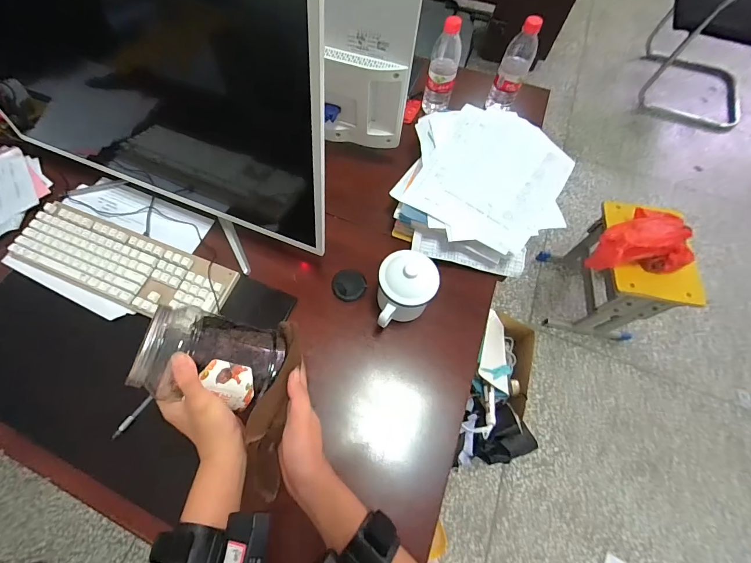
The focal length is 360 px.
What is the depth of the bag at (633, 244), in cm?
103.2
